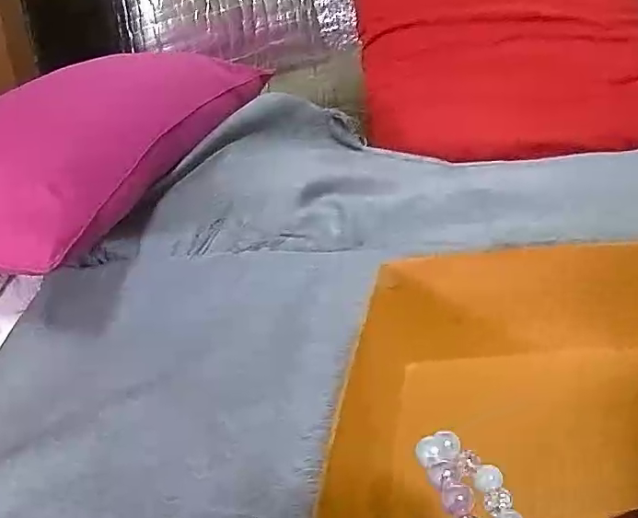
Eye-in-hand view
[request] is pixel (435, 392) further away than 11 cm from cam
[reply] yes
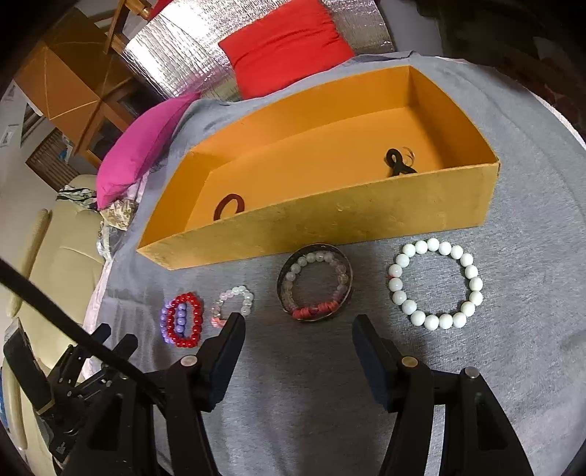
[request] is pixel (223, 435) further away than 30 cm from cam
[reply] no
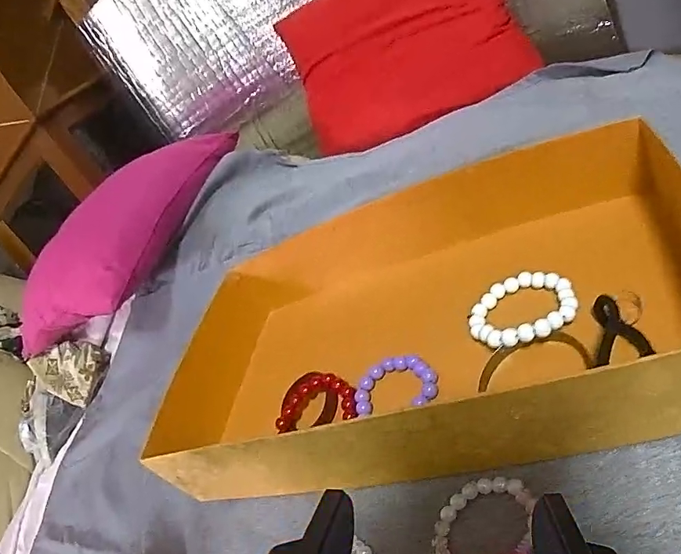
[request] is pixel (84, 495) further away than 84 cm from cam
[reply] no
